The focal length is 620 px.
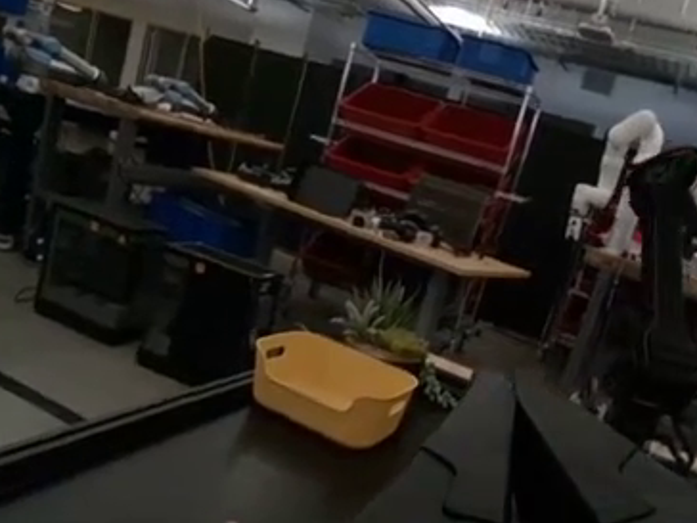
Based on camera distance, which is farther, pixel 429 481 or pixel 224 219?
pixel 224 219

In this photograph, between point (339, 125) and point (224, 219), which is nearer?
point (224, 219)

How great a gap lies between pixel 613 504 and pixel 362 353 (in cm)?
60.6

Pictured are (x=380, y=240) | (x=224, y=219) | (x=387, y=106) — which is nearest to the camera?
(x=380, y=240)

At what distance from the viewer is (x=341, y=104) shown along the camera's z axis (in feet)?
12.690

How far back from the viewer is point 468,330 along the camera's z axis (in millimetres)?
3572

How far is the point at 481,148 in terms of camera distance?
138.76 inches

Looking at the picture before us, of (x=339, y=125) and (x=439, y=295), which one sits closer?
(x=439, y=295)

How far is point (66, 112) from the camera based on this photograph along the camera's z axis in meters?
3.654

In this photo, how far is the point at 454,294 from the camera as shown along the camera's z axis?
310.7cm

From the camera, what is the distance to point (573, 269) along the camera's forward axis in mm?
3471

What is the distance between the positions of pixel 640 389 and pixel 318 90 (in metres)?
3.771

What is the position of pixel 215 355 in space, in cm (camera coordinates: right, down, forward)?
(-51.1, 37.2, 253.4)

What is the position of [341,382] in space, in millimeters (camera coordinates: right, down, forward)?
(-5, 128, 661)

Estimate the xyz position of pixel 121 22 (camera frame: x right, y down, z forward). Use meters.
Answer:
(-1.543, -1.655, 4.662)

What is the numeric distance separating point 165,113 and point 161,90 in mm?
429

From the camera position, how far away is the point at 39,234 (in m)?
3.531

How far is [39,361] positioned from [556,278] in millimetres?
2582

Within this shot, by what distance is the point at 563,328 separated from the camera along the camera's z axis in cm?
350.2

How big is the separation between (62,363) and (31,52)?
1972 millimetres

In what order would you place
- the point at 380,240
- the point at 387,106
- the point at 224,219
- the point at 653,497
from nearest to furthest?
1. the point at 653,497
2. the point at 380,240
3. the point at 224,219
4. the point at 387,106

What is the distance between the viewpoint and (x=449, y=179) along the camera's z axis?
11.258ft

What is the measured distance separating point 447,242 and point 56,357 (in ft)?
5.780
